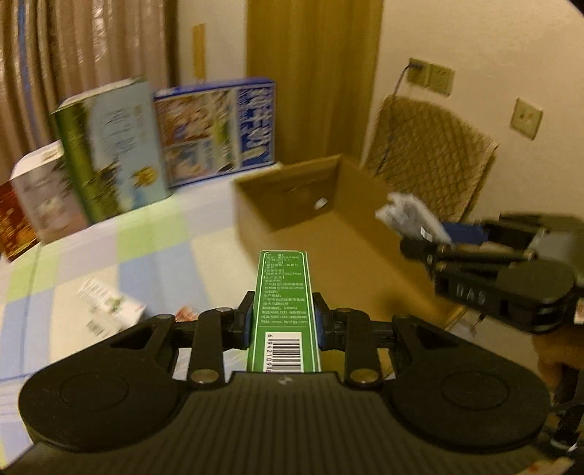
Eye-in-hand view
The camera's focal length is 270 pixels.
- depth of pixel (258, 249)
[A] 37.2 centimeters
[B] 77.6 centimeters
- A
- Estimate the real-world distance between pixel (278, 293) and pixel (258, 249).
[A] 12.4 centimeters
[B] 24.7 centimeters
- B
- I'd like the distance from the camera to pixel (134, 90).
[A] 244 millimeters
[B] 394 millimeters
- B
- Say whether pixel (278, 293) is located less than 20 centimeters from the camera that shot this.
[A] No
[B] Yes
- B
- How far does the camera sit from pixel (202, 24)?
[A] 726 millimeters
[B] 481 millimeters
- A
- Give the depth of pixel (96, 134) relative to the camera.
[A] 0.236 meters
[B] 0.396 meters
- B
